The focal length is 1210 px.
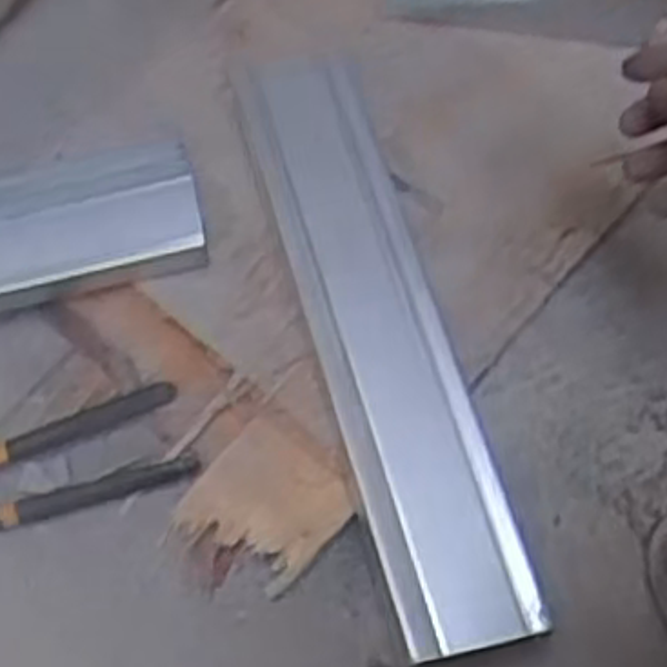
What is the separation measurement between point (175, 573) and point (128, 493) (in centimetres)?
5.4

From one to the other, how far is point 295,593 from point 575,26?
1.457 ft

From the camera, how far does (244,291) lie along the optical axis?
74.0cm

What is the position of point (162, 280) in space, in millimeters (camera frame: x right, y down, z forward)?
(-104, -32, 729)

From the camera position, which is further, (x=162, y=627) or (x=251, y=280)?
(x=251, y=280)

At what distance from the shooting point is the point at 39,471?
0.689 metres

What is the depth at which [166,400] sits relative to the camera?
0.713m

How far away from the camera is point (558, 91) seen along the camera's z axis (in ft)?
2.711

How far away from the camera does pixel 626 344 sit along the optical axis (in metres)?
0.760

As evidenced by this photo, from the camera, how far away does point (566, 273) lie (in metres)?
0.774

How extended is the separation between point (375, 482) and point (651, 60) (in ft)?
0.852

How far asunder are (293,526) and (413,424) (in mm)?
103

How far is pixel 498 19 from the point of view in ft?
2.814

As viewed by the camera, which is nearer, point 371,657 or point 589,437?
point 371,657

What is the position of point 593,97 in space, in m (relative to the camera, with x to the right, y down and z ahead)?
(0.169, -0.155, 0.823)

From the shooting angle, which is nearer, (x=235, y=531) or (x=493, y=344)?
(x=235, y=531)

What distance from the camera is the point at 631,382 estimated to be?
751 millimetres

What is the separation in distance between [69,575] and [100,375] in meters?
0.124

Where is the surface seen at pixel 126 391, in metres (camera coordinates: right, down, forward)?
(-0.125, 0.035, 0.720)

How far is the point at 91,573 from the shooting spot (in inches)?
26.45

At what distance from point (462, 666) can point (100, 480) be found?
22.5cm
